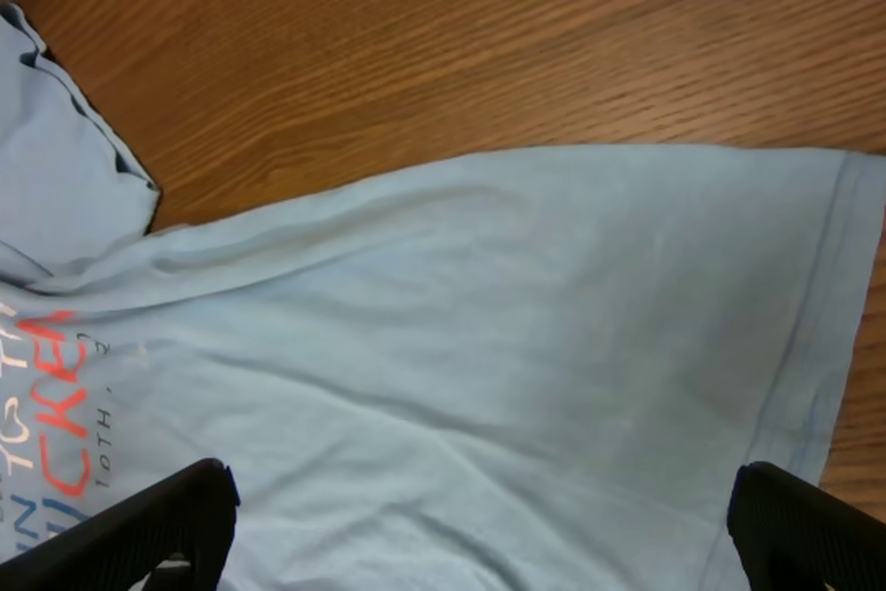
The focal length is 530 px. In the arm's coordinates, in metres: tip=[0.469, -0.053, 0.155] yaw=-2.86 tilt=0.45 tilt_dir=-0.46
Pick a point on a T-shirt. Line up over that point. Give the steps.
T-shirt: at (484, 347)
Spot straight below the gripper: (601, 327)
Error right in the image ≈ -0.057 m
Error up in the image ≈ -0.014 m
Image right, in the arm's axes = (cos(yaw), sin(yaw)) = (cos(-2.86), sin(-2.86)) = (-0.961, -0.278)
Image up, in the arm's axes = (-sin(yaw), cos(yaw)) = (0.278, -0.961)
Move = error right × image right + error up × image up = -0.057 × (-0.961, -0.278) + (-0.014) × (0.278, -0.961) = (0.051, 0.029) m
New position = tip + move = (0.469, -0.053) + (0.051, 0.029) = (0.520, -0.024) m
Distance to move = √(0.051² + 0.029²) = 0.059 m
Already lined up (within 0.02 m)? 0.059 ≥ 0.02, so no
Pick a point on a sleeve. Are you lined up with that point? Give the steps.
Sleeve: at (58, 187)
Spot straight below the gripper: (601, 327)
Error right in the image ≈ -0.378 m
Error up in the image ≈ 0.070 m
Image right, in the arm's axes = (cos(yaw), sin(yaw)) = (cos(-2.86), sin(-2.86)) = (-0.961, -0.278)
Image up, in the arm's axes = (-sin(yaw), cos(yaw)) = (0.278, -0.961)
Move = error right × image right + error up × image up = -0.378 × (-0.961, -0.278) + 0.070 × (0.278, -0.961) = (0.383, 0.038) m
New position = tip + move = (0.469, -0.053) + (0.383, 0.038) = (0.852, -0.015) m
Distance to move = √(0.383² + 0.038²) = 0.385 m
Lined up (within 0.02 m)? 0.385 ≥ 0.02, so no
